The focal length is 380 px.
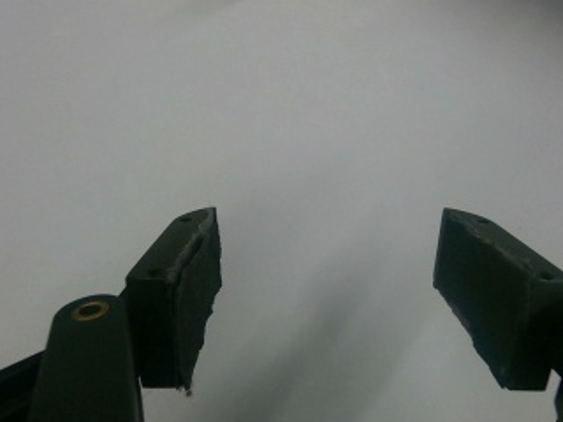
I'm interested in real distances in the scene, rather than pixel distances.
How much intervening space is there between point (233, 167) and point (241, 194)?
0.059 feet

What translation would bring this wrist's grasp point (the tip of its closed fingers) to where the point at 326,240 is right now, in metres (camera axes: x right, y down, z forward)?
(0.008, 0.007, 0.073)

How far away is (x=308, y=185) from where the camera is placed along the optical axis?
0.666ft

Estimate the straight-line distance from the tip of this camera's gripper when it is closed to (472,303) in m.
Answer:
0.043

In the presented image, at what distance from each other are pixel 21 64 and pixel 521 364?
0.299m

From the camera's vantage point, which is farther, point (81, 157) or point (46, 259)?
point (81, 157)

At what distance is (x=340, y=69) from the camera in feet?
0.834

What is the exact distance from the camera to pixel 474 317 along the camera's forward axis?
0.084 m

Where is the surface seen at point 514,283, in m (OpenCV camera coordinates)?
(0.045, 0.014, 0.071)

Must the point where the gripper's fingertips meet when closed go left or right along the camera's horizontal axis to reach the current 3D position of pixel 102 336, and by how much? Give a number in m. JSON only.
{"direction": "left", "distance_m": 0.043}

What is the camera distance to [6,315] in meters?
0.162

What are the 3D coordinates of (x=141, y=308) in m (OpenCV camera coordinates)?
(-0.026, 0.018, 0.073)

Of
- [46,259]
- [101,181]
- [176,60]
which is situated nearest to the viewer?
[46,259]

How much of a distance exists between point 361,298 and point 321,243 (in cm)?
3.2

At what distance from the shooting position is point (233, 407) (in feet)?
0.482

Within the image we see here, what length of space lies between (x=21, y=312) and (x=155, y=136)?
107 millimetres

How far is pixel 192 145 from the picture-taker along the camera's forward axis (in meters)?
0.215

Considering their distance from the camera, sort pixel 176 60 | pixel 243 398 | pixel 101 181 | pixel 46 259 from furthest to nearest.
pixel 176 60 → pixel 101 181 → pixel 46 259 → pixel 243 398

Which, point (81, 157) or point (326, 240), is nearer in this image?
point (326, 240)

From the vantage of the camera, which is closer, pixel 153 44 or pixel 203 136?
pixel 203 136

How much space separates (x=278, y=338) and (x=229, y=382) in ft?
0.085

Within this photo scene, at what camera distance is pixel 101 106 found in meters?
0.228

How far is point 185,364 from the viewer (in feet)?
0.254

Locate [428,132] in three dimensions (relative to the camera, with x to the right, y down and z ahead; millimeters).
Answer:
(88, -47, 226)

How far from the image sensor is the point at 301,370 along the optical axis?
154mm

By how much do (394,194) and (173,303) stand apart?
0.155 m

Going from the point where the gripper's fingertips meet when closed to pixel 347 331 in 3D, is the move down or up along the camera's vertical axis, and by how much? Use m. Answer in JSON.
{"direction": "down", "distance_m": 0.044}
